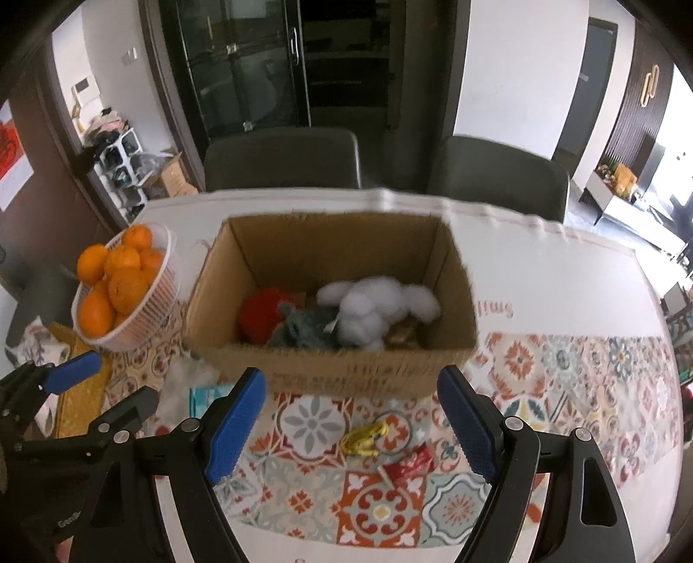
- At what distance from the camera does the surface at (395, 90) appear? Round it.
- 109 cm.
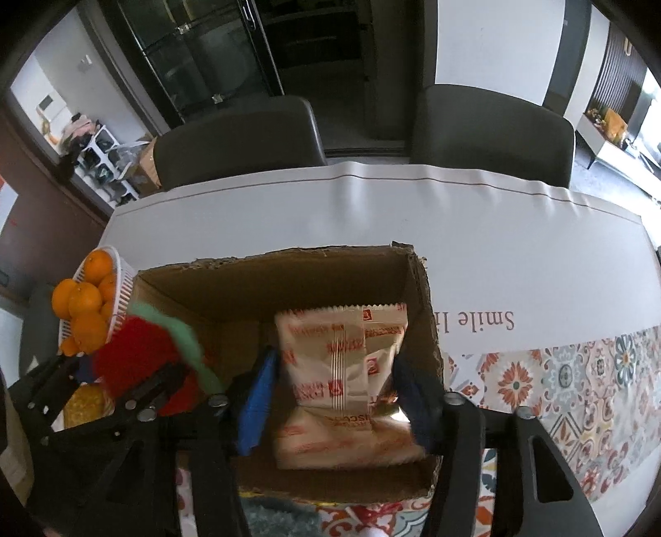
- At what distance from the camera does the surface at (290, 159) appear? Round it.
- 39 cm.
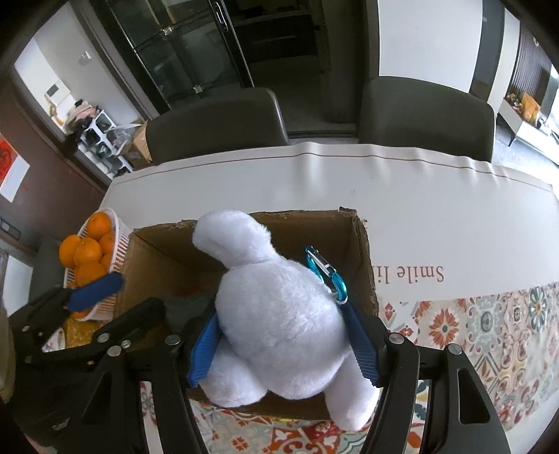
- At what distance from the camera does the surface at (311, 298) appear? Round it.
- 9 cm.
